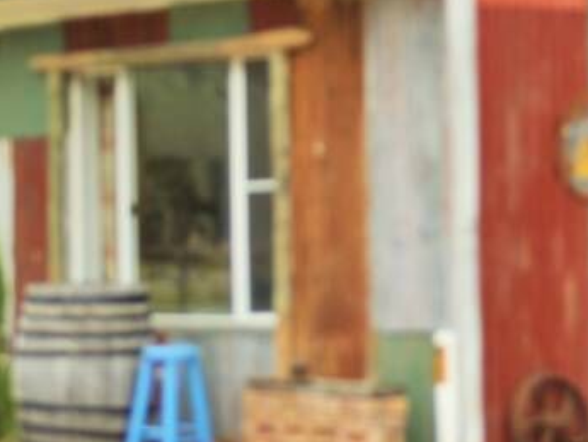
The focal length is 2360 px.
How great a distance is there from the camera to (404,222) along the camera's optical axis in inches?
485

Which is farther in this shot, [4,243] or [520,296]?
[4,243]

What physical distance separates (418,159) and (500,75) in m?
0.61

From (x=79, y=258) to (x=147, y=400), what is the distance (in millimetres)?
1746

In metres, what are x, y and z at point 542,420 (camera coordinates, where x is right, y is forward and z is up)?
(1.28, 12.17, -1.03)

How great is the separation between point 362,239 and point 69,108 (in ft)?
8.34

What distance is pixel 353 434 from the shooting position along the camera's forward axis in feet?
39.2

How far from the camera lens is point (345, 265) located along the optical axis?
12606mm

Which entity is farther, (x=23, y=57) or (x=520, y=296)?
(x=23, y=57)

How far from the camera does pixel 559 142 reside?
1241 cm

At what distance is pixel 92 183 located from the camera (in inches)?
563

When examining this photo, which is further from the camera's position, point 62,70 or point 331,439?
point 62,70

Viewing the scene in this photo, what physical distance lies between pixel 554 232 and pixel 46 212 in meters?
3.56

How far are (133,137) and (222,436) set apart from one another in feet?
6.32

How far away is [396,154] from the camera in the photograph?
40.5 feet

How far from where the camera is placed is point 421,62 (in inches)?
480

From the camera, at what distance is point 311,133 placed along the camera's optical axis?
12776 millimetres

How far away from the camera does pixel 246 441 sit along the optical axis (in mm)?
12548

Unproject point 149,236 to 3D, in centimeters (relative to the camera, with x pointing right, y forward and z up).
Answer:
(-86, 1399, -9)

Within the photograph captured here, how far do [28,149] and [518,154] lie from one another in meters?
3.69

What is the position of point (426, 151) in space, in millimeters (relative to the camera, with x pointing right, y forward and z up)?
(687, 12198, 361)
